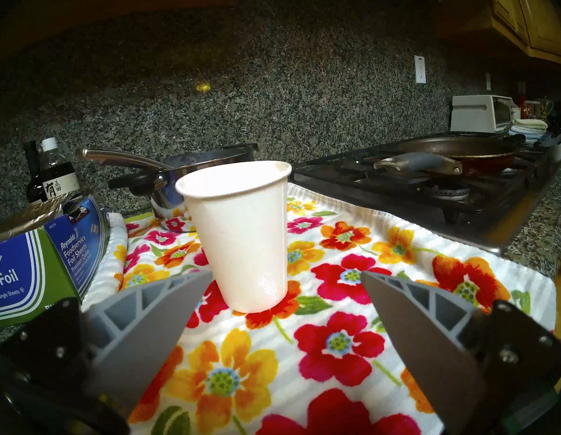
Depth-wise, of the spot at (294, 52) and the spot at (401, 32), the nearer is the spot at (294, 52).
The range offset of the spot at (278, 292) beyond the spot at (402, 419) is nine centimetres.
The estimated depth of the spot at (401, 306) from the camera is eight centimetres.
A string stretched from the spot at (369, 36) to the spot at (294, 52) would measure thirty-two centimetres.
From the camera's viewpoint, the farther of the spot at (473, 111) and the spot at (369, 36) is the spot at (473, 111).
A string stretched from the spot at (401, 306) to the spot at (278, 292) would measure twelve centimetres.
